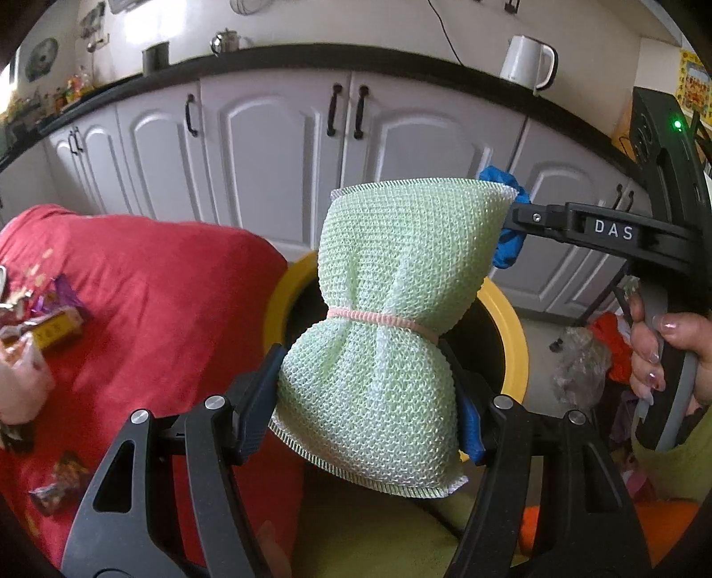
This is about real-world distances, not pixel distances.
the spot at (446, 170) to the spot at (384, 384) dist: 60.9 cm
camera depth of the spot at (430, 420): 7.4 cm
viewer distance to the spot at (376, 115): 51.0 cm
the spot at (238, 333) distance from lens: 18.3 cm
depth separation the spot at (384, 384) to the spot at (446, 170): 49.5 cm
the spot at (264, 266) z-depth: 24.6 cm
